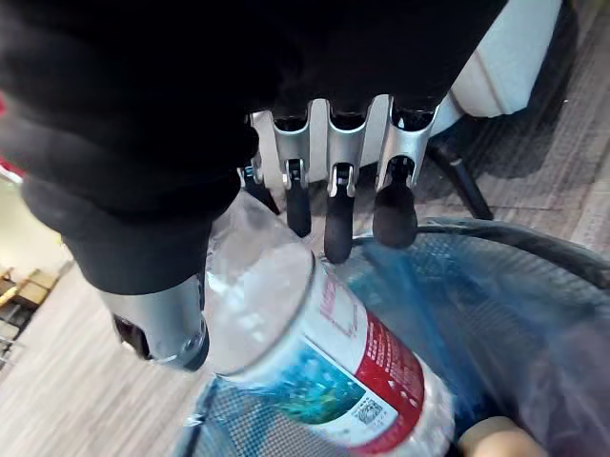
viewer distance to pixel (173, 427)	64 cm
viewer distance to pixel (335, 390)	11 cm
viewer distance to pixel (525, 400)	18 cm
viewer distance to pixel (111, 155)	4 cm
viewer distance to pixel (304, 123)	11 cm
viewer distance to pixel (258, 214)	10 cm
